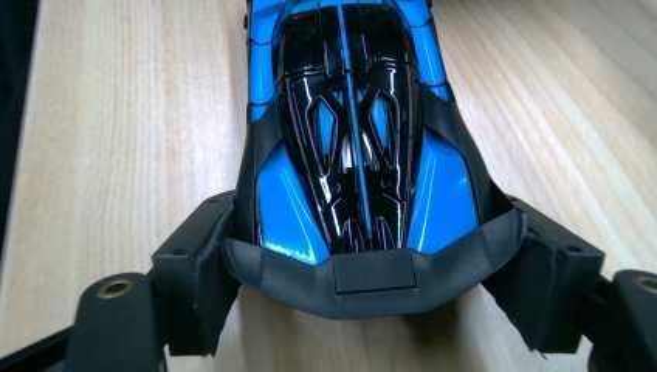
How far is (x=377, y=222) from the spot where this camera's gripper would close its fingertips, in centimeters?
3.9

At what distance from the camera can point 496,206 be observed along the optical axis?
79 mm

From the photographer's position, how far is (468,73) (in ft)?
0.448

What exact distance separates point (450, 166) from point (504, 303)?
1.33 inches

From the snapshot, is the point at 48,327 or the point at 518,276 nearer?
the point at 518,276

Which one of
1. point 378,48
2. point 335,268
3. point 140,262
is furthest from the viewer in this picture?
point 140,262

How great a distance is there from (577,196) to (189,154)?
0.138m

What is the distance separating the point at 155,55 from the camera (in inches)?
5.73

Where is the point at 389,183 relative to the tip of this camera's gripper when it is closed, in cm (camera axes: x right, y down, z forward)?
(0.5, -0.7, -3.6)

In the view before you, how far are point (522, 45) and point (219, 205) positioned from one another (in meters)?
0.140

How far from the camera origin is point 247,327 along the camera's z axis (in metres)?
0.101

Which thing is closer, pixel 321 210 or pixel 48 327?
pixel 321 210

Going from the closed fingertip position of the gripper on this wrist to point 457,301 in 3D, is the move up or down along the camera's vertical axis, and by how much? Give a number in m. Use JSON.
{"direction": "down", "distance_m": 0.029}

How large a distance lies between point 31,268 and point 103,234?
24 millimetres

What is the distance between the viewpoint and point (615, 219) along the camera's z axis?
0.111 m

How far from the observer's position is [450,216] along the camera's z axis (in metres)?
0.074

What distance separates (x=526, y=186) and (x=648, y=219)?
0.127 feet

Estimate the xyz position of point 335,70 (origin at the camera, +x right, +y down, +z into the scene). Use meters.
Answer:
(0.002, -0.029, 0.085)

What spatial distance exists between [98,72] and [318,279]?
0.461 feet

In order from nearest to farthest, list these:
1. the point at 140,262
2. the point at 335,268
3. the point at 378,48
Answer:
the point at 335,268, the point at 378,48, the point at 140,262

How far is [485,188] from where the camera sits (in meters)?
0.079

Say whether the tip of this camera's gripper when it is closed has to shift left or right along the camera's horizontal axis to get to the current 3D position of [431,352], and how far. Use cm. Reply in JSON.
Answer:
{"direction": "right", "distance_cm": 2.1}

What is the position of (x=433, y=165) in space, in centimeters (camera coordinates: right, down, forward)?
(2.5, -0.5, 7.9)

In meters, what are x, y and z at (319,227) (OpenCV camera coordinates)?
(-0.002, 0.009, 0.074)

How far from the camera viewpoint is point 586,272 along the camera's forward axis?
2.40 inches

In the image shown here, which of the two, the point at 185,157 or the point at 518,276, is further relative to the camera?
the point at 185,157

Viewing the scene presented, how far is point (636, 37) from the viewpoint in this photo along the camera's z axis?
0.141 meters
